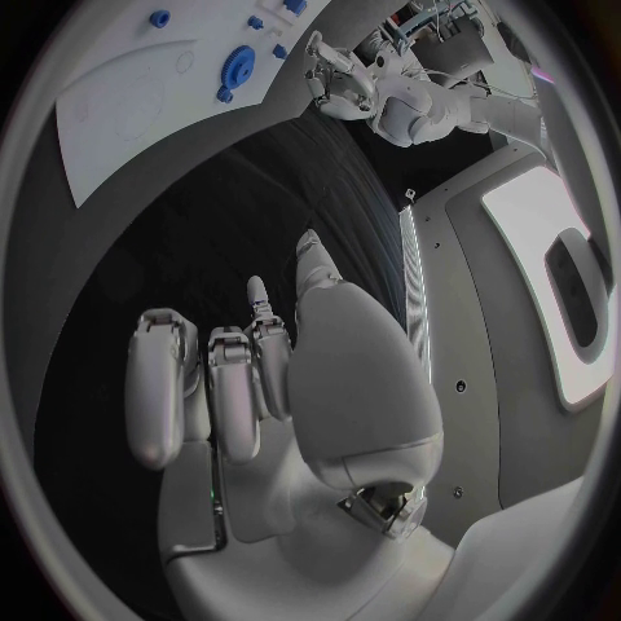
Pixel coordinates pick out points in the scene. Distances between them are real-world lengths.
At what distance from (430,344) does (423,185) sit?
7.945ft

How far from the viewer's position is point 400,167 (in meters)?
2.24

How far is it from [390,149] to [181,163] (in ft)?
9.88

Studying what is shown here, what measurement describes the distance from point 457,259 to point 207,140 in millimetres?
2254

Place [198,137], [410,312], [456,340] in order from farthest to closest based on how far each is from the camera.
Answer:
[410,312] > [456,340] > [198,137]

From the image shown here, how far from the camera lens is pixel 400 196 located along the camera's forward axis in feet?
8.46

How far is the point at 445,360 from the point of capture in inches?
46.08

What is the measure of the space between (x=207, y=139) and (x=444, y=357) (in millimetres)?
1774

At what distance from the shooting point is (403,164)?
7.237 ft

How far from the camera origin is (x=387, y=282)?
1.34 metres

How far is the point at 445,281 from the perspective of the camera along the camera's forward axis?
149.9cm

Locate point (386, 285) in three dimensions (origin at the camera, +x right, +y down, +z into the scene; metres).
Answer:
(0.647, -0.160, 1.306)

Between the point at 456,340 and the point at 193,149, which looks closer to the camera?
the point at 193,149

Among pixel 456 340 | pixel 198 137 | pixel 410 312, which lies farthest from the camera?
pixel 410 312

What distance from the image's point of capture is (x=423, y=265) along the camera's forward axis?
1.84 m

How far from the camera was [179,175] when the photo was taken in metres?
0.24

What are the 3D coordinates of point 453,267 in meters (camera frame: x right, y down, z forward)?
(1.616, -0.376, 1.477)

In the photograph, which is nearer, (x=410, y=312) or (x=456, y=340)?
(x=456, y=340)

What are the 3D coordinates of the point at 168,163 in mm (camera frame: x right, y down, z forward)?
(-227, -195, 196)

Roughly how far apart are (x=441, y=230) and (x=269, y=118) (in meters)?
2.43

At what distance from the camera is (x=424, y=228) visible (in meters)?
2.10

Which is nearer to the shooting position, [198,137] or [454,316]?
[198,137]

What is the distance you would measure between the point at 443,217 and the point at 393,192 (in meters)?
0.98
